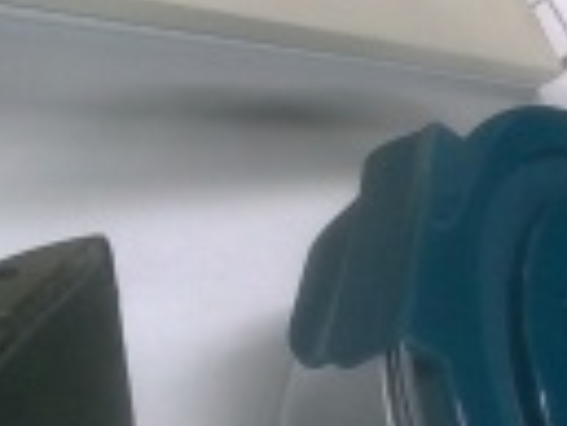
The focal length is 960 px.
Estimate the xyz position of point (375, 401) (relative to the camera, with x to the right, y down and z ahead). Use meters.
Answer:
(0.014, 0.027, 0.138)

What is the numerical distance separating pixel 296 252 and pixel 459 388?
9.9 centimetres

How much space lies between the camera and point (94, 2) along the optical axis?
21.5 cm

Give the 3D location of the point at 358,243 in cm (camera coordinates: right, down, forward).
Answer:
(1.3, 0.5, 16.0)

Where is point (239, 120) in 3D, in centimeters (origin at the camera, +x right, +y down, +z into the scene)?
(-0.9, -2.3, 24.0)

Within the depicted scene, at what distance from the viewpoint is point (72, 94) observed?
211 millimetres

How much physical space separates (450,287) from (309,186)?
102 millimetres

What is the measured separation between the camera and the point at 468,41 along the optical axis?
0.306 metres

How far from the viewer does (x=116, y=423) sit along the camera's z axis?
0.305 ft

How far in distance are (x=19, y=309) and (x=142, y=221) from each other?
0.128 m

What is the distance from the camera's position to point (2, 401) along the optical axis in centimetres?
7.3

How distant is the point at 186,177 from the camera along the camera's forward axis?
220 millimetres

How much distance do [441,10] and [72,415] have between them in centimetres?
24.5

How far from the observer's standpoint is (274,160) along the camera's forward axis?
0.789 ft

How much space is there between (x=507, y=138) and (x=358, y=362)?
59 mm

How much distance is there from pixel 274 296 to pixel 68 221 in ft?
0.160

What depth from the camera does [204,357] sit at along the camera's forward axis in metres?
0.199

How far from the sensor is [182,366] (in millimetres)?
195
